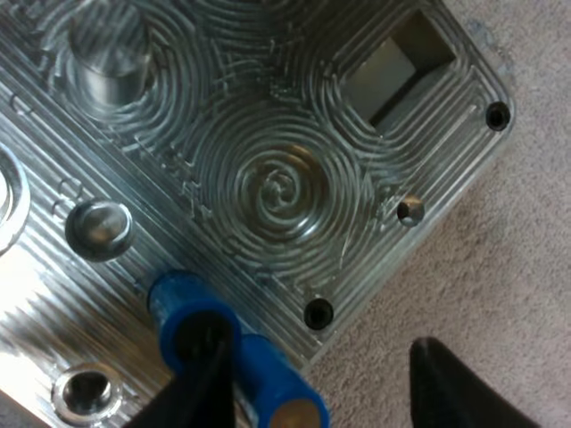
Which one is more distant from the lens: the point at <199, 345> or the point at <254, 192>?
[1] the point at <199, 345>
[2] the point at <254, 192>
[2]
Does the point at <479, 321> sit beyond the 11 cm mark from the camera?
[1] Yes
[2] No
[1]
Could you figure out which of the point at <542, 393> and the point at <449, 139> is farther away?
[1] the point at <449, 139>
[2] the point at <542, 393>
[2]
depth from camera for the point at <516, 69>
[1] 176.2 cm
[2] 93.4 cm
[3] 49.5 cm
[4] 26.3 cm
[4]
